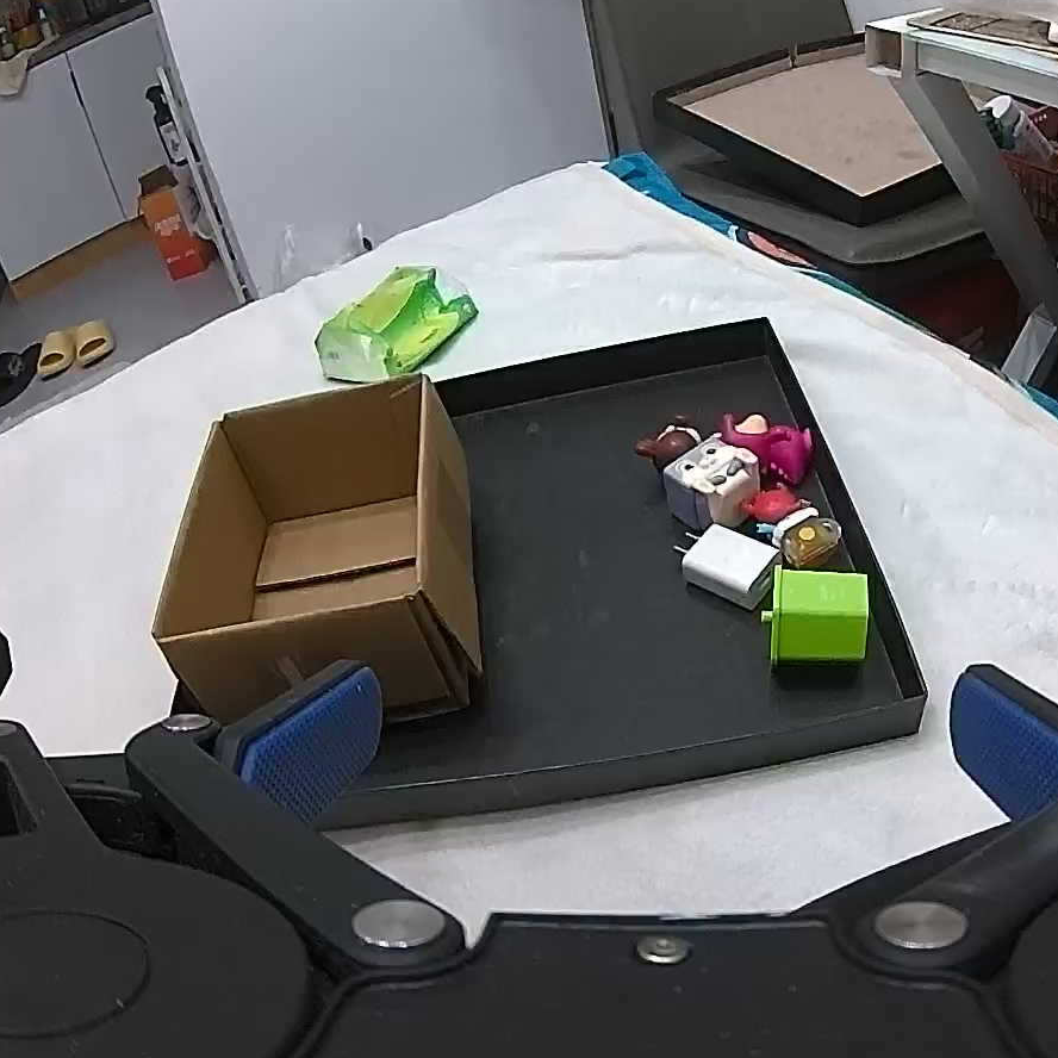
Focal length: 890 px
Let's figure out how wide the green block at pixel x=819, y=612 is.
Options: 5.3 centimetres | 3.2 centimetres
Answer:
5.3 centimetres
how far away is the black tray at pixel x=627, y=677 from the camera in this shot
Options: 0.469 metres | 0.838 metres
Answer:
0.469 metres
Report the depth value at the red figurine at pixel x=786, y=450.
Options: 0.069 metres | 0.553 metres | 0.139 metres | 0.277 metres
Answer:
0.553 metres
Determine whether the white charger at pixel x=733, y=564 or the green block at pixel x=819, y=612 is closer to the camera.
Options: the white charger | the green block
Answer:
the green block
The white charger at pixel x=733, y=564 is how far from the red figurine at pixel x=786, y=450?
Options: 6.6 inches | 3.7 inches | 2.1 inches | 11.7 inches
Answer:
3.7 inches
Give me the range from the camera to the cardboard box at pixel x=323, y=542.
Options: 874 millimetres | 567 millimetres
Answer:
567 millimetres
